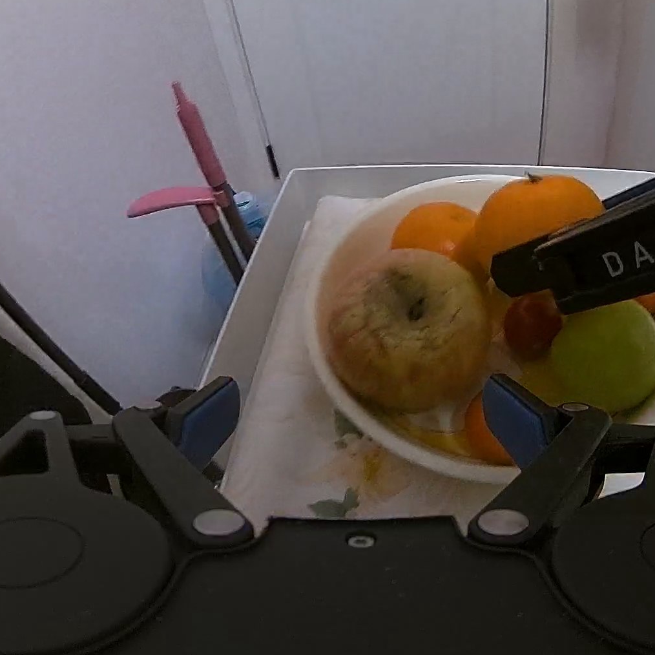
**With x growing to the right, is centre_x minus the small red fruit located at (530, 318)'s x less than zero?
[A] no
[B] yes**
[B] yes

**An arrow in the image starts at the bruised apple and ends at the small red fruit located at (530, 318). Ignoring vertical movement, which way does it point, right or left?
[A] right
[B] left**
[A] right

